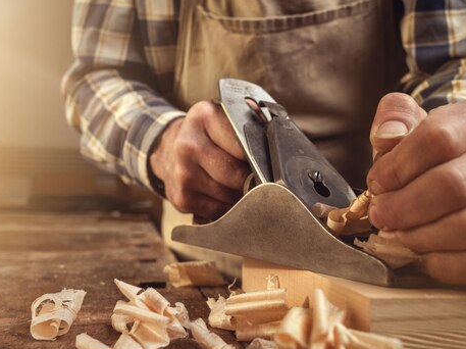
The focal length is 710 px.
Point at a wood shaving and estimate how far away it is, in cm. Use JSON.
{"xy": [141, 330], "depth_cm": 47.9}
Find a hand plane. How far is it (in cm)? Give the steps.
Pixel: (286, 199)
Endpoints: (220, 81), (379, 285)
Span in the image = √((379 - 220)² + (285 - 81)²) = 259 px
True span ≈ 20.5 cm
Distance = focal length · true span / span in the image = 710 · 20.5 / 259 = 56.2 cm
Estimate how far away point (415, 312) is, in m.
0.428
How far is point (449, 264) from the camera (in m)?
0.447
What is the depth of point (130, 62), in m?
0.858
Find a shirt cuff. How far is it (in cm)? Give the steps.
Pixel: (148, 145)
Endpoints: (138, 183), (159, 105)
Span in the image = √((159 - 138)² + (183 - 105)²) = 81 px
True span ≈ 8.4 cm
Distance = focal length · true span / span in the image = 710 · 8.4 / 81 = 73.6 cm
